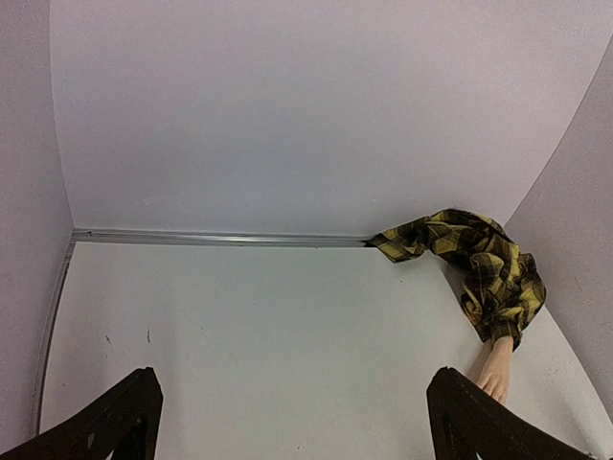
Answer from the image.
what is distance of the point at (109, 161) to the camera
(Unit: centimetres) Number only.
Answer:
48.2
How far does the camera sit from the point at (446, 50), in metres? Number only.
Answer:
0.480
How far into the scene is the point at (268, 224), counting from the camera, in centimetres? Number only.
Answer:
66.5
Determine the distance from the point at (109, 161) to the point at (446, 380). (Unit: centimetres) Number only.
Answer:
56.0
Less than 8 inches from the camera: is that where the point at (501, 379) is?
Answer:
No.
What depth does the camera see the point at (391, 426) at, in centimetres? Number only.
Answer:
40.4
